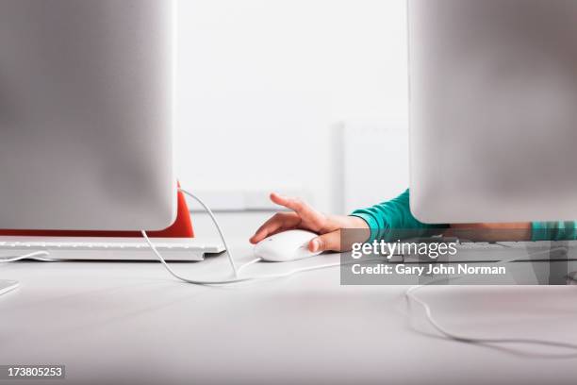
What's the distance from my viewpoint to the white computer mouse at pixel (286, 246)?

771 millimeters

